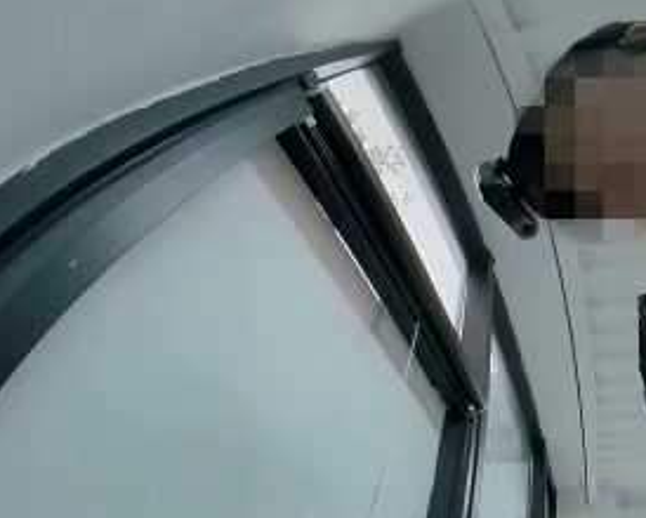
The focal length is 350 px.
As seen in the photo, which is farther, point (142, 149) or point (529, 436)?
point (529, 436)

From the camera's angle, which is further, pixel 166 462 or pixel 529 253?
pixel 529 253

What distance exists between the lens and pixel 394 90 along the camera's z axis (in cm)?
141.2

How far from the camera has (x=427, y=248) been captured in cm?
133.3

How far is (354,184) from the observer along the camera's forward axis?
663 millimetres

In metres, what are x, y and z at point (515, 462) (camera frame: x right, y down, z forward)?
(1.259, 1.260, 1.826)

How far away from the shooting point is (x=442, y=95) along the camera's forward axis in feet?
4.581

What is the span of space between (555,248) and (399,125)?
0.886 m

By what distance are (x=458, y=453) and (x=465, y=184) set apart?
3.796 feet

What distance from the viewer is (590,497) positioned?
7.315 ft

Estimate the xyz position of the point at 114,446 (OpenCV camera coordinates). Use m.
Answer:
(-0.200, 0.157, 0.278)

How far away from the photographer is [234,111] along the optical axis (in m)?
0.480

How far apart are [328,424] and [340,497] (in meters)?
0.125

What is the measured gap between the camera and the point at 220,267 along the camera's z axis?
467mm

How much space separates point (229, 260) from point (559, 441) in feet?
9.331

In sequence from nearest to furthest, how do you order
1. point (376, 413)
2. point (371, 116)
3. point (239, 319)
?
point (239, 319) < point (376, 413) < point (371, 116)

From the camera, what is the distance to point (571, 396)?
1870 millimetres

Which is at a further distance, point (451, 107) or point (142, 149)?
point (451, 107)

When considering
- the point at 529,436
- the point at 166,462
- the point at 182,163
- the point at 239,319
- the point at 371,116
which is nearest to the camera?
the point at 166,462

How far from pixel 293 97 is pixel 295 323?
360 mm

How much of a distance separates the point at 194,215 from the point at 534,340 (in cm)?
194.1

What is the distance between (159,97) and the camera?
36.7cm

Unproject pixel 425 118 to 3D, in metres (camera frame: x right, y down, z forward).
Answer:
(0.387, -0.572, 1.432)
